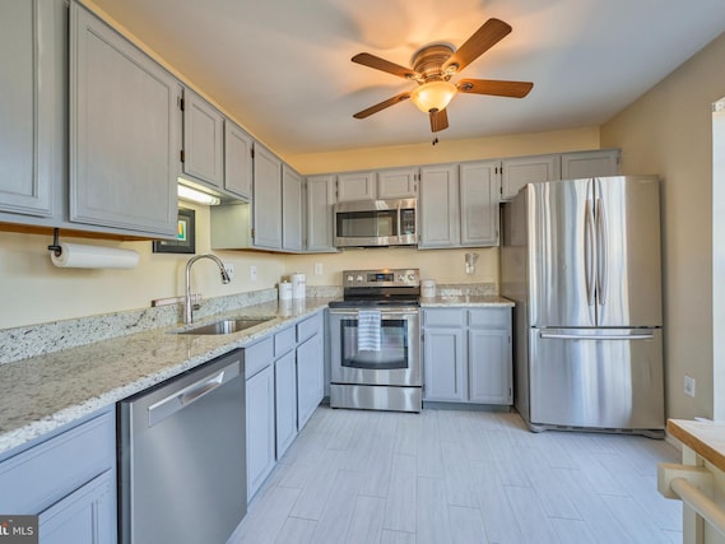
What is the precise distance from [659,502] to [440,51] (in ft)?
8.67

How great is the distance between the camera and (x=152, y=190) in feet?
4.55

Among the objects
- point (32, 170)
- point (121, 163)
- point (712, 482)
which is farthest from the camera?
point (121, 163)

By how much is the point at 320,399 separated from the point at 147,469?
181 centimetres

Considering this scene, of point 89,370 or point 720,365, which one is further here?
point 720,365

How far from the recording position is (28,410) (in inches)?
27.8

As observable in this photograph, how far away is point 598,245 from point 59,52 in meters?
2.95

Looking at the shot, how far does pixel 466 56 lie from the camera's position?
1.58m

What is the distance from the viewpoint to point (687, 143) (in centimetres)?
202

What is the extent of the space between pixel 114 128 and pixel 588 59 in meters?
2.60

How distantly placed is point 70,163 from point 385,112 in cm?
217

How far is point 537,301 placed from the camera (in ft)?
7.69

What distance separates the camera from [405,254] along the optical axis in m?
3.36

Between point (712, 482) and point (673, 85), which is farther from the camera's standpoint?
point (673, 85)

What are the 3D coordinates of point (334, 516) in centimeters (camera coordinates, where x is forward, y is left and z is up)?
(155, 14, -121)

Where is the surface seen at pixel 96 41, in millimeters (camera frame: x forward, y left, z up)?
(1142, 980, 848)

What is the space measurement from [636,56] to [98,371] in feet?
10.4

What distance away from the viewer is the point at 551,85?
7.48ft

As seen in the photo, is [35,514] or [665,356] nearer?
[35,514]

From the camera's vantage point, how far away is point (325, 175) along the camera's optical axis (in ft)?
10.5

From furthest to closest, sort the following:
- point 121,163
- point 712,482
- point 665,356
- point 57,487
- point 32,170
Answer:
point 665,356, point 121,163, point 32,170, point 57,487, point 712,482

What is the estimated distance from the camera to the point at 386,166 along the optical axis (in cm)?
341

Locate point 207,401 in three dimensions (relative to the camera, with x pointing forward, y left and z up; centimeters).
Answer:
(121, 60, -50)
